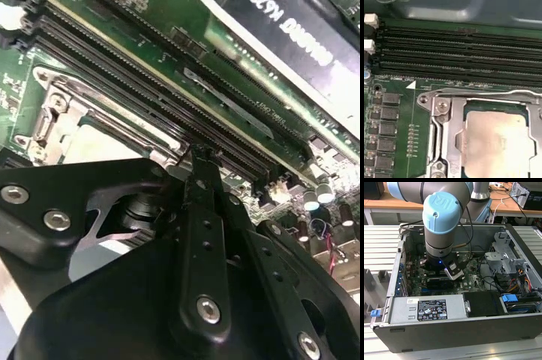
How far does the point at (404, 120) lie from the point of view of this shot? Tell me briefly.
0.186 metres or so.
What's the range from the camera to the metal cover near (445, 139)? Tell me briefly.
Its depth is about 0.180 metres.
What is the distance between the camera and the cpu near (496, 148)? Tell me briefly.
The camera is 0.181 metres from the cpu near (496, 148).
